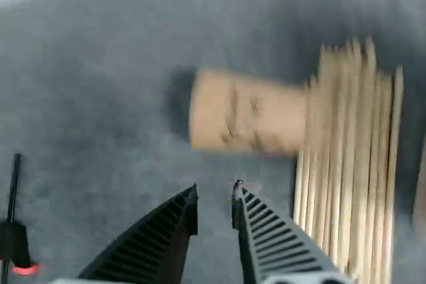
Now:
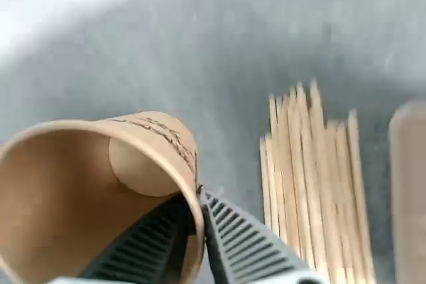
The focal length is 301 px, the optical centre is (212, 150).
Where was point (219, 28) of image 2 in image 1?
out of view
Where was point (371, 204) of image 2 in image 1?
[402, 156]
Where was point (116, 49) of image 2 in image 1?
out of view
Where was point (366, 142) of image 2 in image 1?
[408, 100]
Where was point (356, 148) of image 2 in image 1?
[398, 104]
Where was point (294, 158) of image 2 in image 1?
[338, 105]
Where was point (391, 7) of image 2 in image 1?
out of view
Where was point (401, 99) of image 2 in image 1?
out of view
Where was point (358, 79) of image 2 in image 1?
[412, 41]
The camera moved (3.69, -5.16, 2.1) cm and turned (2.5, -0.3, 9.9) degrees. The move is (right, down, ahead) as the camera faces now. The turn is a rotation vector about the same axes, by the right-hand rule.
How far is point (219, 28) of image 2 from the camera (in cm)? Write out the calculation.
Same point in image 1: out of view, so can't triangulate
Estimated depth ≈ 25.9 cm
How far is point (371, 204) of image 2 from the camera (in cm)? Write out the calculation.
Same point in image 1: (402, 156)
Lens distortion: small
Without the rotation = (402, 156) rotated by (-2.5, 0.3, -9.9) degrees = (403, 136)
Shift in y = 136 − 204 = -68 px
Pixels from centre = 136 − 150 = -14 px
Depth = (focal length × move down − pixels from centre × move ahead) ÷ shift = (301 × (-5.16) − (-14) × 2.1) ÷ (-68) = (-1553.16 − (-29.4)) ÷ (-68) = -1523.76 ÷ (-68) = 22.4 cm
